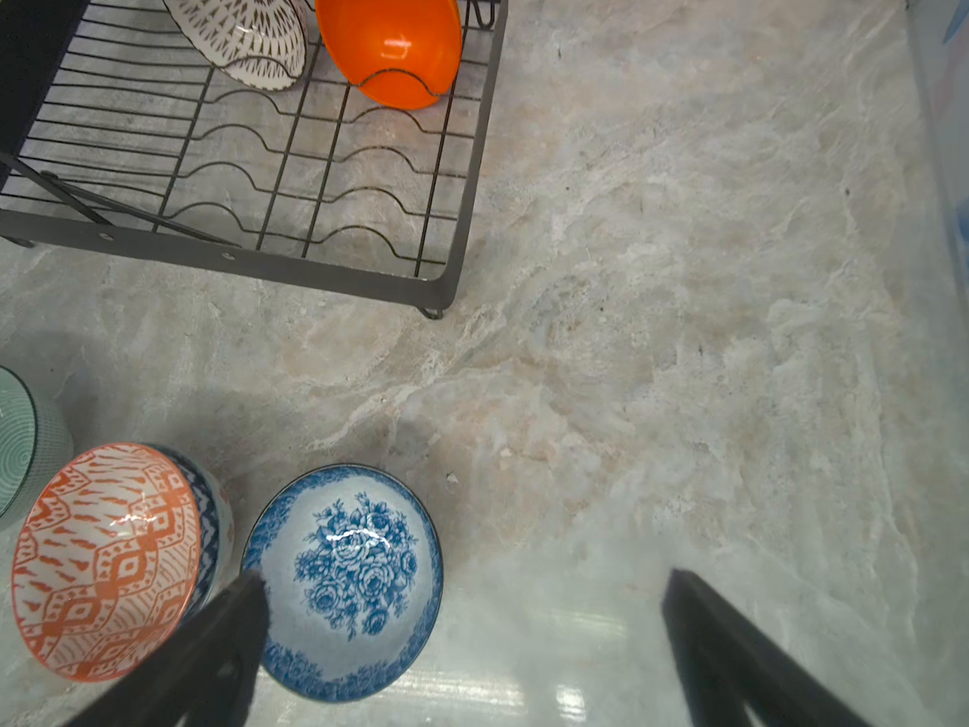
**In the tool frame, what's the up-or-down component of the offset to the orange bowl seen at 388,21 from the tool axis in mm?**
158 up

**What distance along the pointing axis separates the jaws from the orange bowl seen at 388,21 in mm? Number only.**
344

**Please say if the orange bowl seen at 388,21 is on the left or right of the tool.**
left

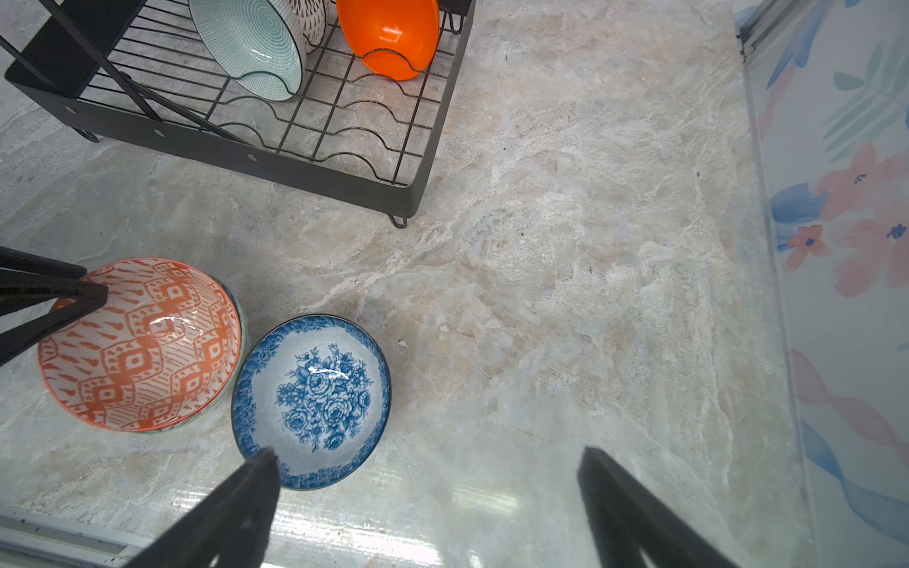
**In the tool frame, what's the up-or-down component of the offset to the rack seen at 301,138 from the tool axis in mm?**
63 up

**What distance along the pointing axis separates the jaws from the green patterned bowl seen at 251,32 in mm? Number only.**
366

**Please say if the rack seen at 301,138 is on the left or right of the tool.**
left

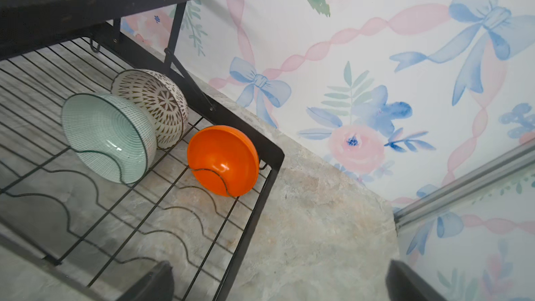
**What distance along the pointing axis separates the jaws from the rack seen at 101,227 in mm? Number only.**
142

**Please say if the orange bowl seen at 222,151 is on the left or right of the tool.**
left

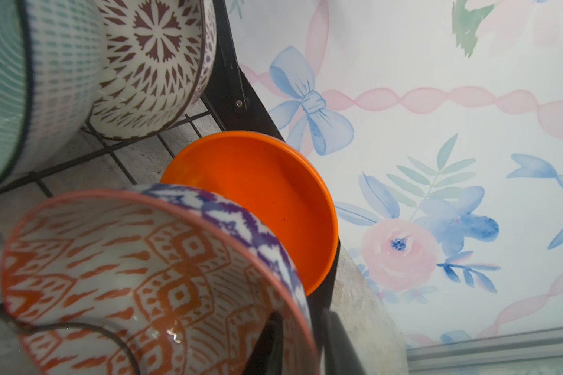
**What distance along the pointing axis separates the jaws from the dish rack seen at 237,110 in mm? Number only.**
160

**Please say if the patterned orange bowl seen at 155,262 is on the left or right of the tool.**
left

